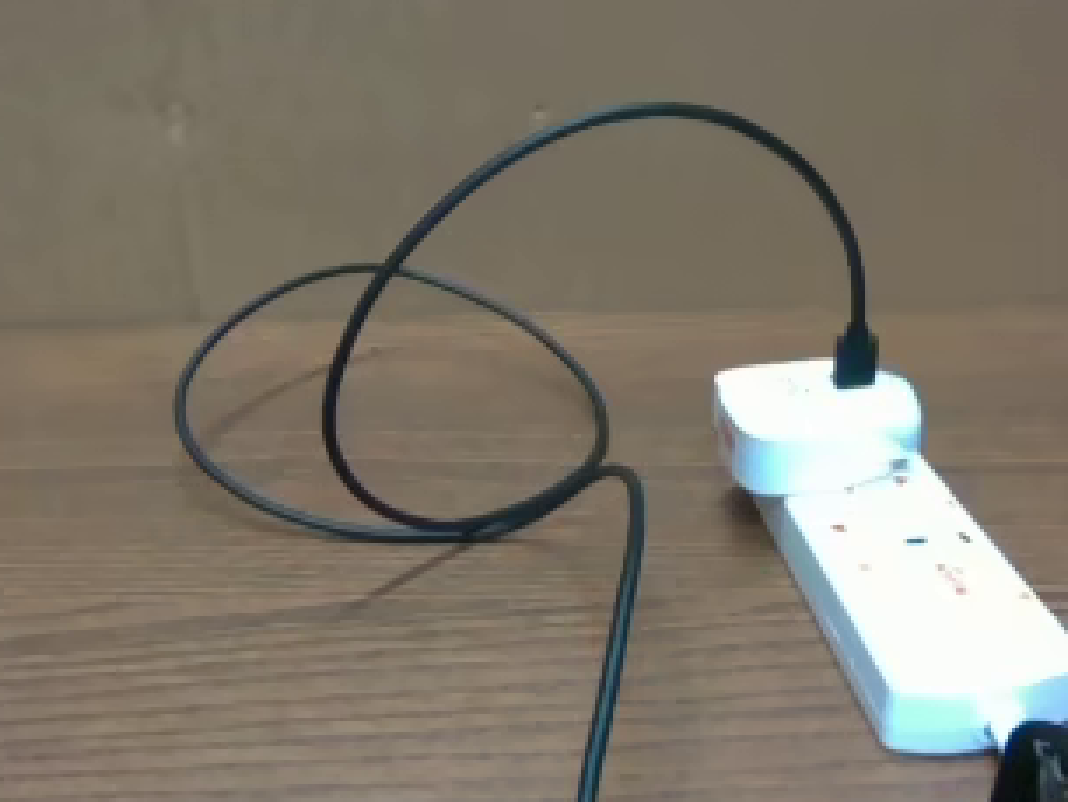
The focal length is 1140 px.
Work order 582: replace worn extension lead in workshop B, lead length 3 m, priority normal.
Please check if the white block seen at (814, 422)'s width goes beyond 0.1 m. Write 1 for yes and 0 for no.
0

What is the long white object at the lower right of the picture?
It is a white power strip with sockets along its top.

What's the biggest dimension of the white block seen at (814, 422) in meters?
0.071 m.

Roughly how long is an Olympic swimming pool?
50 metres

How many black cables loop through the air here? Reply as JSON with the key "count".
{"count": 1}

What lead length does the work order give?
The work order gives a lead length of 3 m.

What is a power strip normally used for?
It is used to supply electricity to several devices from a single wall outlet.

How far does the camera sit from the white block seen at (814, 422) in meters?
0.404 m.

